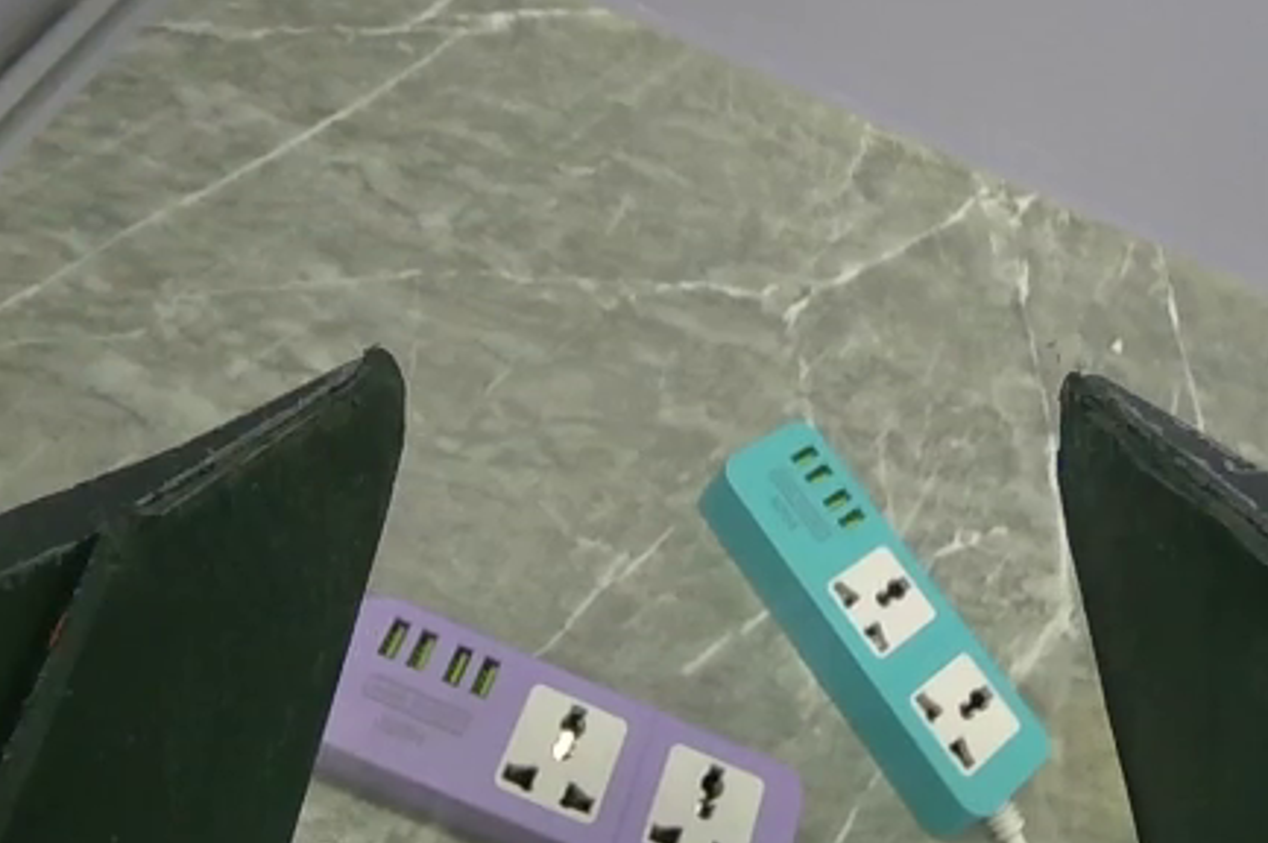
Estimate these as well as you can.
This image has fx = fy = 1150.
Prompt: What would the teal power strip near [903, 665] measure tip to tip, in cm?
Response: 15.8 cm

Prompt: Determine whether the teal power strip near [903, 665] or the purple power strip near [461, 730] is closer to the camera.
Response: the purple power strip

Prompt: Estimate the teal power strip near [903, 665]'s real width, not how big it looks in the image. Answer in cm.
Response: 5.7 cm

